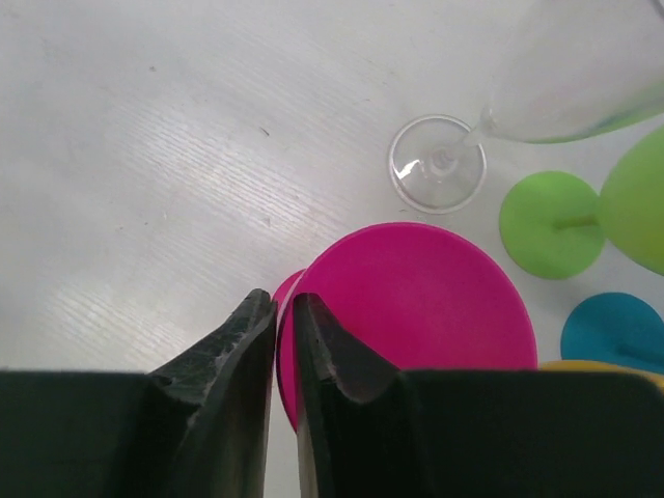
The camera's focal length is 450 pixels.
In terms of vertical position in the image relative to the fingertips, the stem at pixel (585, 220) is further up.
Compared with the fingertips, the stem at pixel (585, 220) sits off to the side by 20.2cm to the right.
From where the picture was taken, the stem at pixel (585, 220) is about 30.0cm away.
